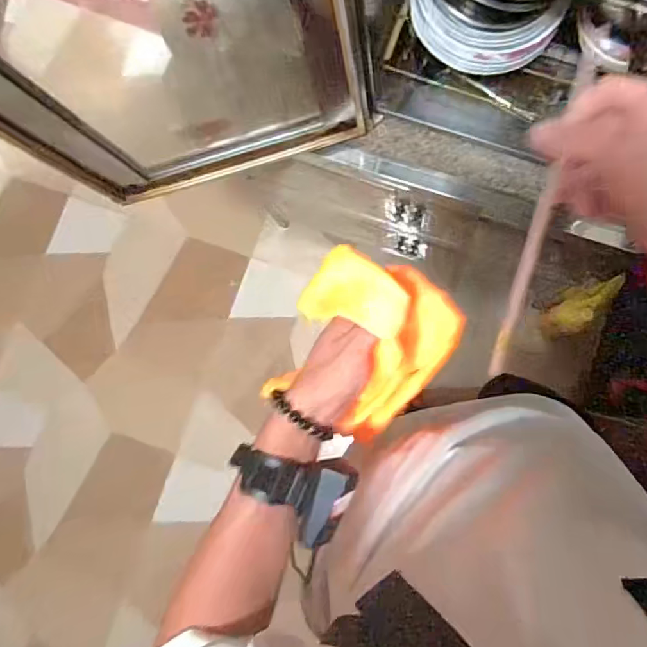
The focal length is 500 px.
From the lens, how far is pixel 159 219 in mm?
1509

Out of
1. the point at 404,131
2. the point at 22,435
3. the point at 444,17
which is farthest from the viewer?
the point at 22,435

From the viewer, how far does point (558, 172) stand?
0.329m

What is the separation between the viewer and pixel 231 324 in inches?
62.85

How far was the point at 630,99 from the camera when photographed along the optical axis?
0.296 m

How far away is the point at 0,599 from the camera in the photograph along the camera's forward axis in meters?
1.515

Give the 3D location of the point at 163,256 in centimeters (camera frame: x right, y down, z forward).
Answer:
(-46.6, -20.6, 155.2)

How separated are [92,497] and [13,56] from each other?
1.456 metres

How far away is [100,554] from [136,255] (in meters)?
0.912

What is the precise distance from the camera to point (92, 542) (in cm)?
161.7

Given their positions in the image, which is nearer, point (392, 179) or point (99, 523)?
point (392, 179)

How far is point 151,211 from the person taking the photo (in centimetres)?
149.3

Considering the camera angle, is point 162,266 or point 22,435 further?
point 22,435

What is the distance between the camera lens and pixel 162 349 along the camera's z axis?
1.619 metres

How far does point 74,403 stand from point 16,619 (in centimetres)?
60.5

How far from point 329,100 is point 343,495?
0.542m

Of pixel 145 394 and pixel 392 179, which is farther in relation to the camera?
pixel 145 394

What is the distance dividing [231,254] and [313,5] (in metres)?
1.081

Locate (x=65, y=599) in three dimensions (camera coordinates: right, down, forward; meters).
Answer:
(-0.740, 0.800, 1.581)

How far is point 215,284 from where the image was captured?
5.203 feet

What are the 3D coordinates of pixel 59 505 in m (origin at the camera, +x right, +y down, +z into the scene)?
(-0.766, 0.531, 1.592)

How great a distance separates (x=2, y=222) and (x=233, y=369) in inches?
31.52

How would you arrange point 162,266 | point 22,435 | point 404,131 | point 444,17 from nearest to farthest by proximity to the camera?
point 444,17, point 404,131, point 162,266, point 22,435
